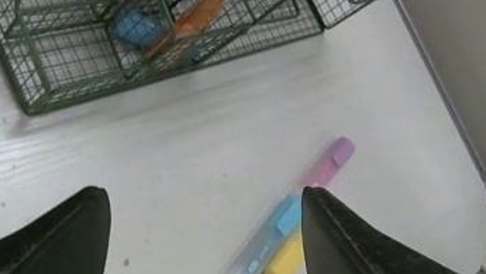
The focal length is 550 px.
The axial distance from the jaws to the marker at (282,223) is 176 millimetres.
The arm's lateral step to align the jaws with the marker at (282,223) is 59 millimetres to the right.
